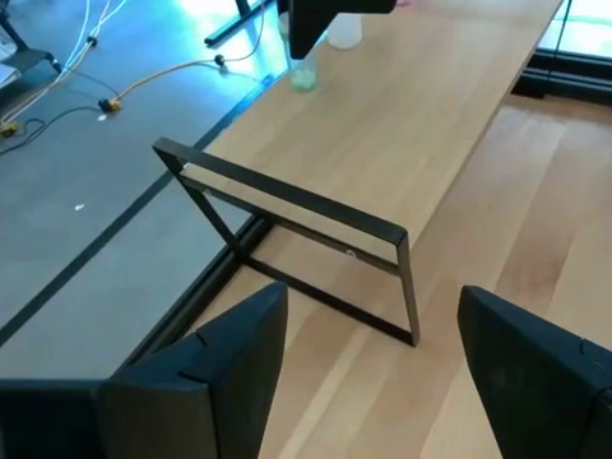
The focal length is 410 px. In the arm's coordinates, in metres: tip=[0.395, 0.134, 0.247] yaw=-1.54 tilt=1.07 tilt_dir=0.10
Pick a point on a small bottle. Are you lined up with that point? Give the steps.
Small bottle: at (301, 65)
Going straight down, the gripper lands: below the image
Gap right in the image ≈ -0.052 m
Gap up in the image ≈ 0.295 m
Image right, in the arm's axes = (cos(yaw), sin(yaw)) = (cos(-1.54), sin(-1.54)) = (0.031, -1.000)
Image up, in the arm's axes = (-sin(yaw), cos(yaw)) = (1.000, 0.031)
Move = gap right × image right + gap up × image up = -0.052 × (0.031, -1.000) + 0.295 × (1.000, 0.031) = (0.293, 0.061) m
New position = tip + move = (0.395, 0.134) + (0.293, 0.061) = (0.688, 0.195) m
Distance to move = √(0.293² + 0.061²) = 0.299 m
Lined up (within 0.02 m)? 0.299 ≥ 0.02, so no
